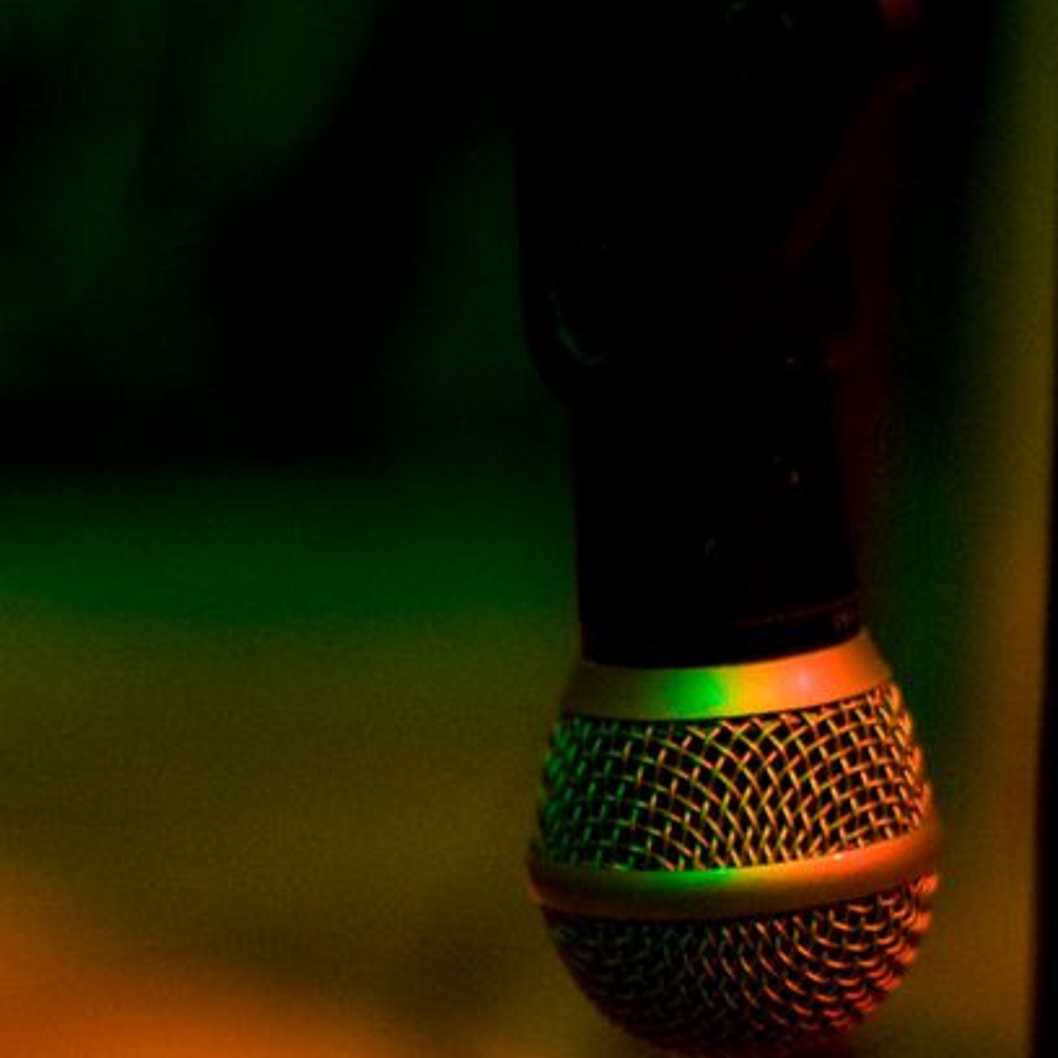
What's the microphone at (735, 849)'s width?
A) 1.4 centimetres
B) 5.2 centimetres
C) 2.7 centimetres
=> B
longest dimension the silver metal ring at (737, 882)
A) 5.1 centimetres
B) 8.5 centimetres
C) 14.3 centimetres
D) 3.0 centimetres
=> A
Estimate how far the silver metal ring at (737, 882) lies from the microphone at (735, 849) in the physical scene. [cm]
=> 0.4 centimetres
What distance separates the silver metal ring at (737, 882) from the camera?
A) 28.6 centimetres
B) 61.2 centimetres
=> B
